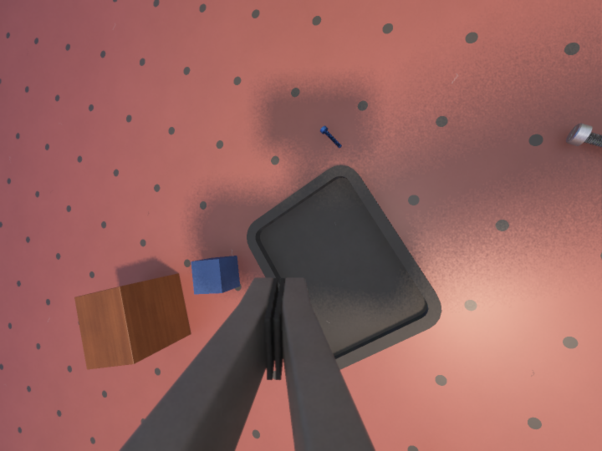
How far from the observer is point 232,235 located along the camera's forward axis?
24.4cm

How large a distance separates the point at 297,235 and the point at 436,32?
0.166 m

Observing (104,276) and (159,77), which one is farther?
(104,276)

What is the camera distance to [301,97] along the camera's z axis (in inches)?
8.79

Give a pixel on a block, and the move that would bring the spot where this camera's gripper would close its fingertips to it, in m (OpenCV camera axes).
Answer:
(131, 321), offset (-0.113, 0.037, 0.089)

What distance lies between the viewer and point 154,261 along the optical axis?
27.2 centimetres

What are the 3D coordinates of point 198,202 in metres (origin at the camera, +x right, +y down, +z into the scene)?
(-0.090, -0.020, 0.255)

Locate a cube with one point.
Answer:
(215, 275)

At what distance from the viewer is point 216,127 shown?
248 millimetres

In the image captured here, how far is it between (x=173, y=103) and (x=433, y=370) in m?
0.299

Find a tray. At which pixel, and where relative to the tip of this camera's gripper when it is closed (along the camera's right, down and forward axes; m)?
[346, 265], offset (0.041, -0.004, 0.090)

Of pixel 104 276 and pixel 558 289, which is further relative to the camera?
pixel 104 276

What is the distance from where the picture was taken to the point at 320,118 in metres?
0.218

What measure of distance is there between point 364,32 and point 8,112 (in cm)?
41.1

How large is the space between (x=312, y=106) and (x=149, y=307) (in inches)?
7.82

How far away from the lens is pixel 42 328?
1.066 feet

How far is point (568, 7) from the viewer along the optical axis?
16.9cm

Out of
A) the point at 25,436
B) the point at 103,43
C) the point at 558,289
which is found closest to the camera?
the point at 558,289

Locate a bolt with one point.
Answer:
(331, 137)

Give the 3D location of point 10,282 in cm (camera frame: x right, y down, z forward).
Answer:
(-34.2, 6.7, 34.3)

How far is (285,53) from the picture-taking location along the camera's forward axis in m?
0.227
